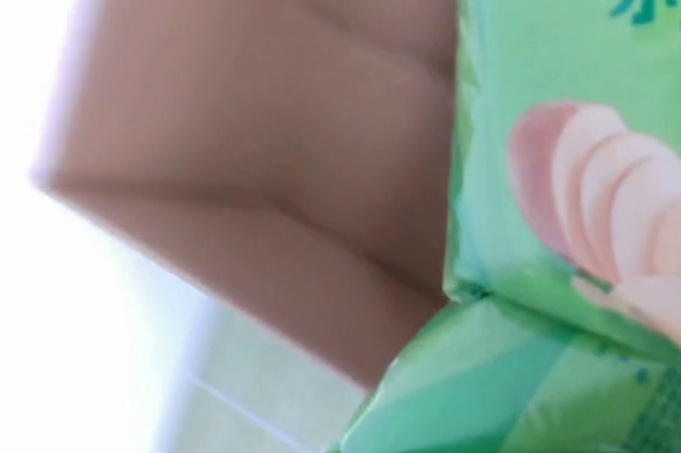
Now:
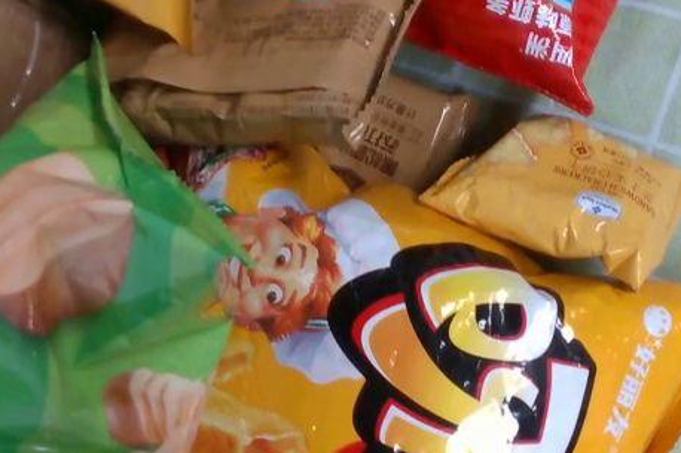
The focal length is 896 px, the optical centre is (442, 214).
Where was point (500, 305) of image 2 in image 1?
out of view
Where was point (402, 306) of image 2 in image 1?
out of view
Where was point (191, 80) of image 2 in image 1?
out of view
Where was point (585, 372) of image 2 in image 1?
out of view
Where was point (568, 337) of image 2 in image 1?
out of view
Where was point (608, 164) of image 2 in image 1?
out of view
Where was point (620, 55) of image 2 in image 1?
out of view
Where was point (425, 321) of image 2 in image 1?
out of view
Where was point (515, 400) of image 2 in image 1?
out of view
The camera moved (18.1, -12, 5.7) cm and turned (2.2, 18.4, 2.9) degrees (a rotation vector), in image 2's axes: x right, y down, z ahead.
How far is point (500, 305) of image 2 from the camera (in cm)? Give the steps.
In image 1: out of view, so can't triangulate
Depth ≈ 27.3 cm
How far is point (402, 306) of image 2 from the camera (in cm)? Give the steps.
In image 1: out of view, so can't triangulate
Depth ≈ 26.9 cm
